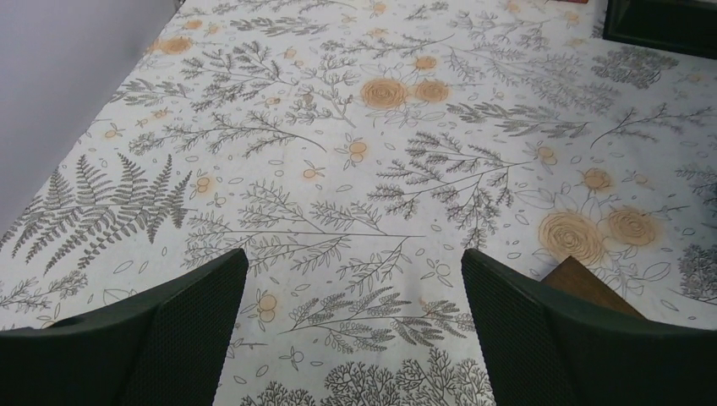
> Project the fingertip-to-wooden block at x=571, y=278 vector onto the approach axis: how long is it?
0.016 m.
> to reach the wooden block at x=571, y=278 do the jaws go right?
Yes.
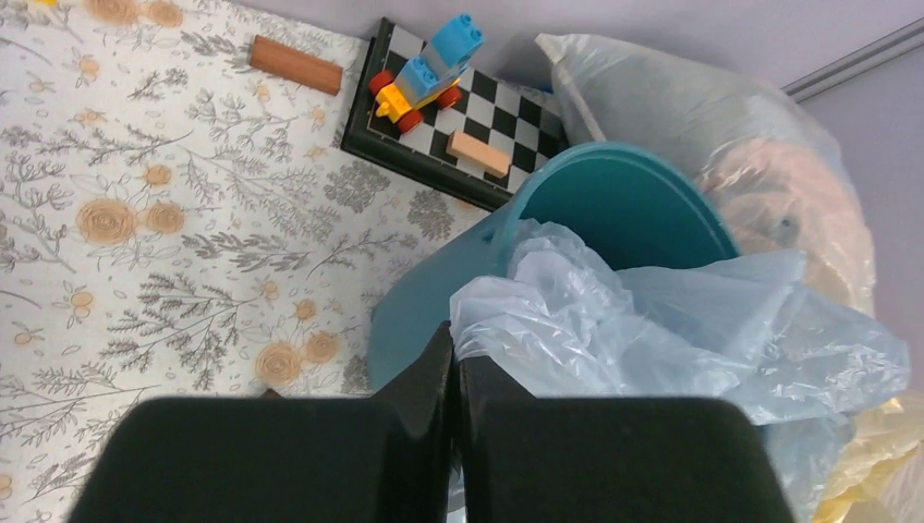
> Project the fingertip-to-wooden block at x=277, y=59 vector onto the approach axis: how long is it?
0.384 m.
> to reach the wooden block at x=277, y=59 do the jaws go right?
No.
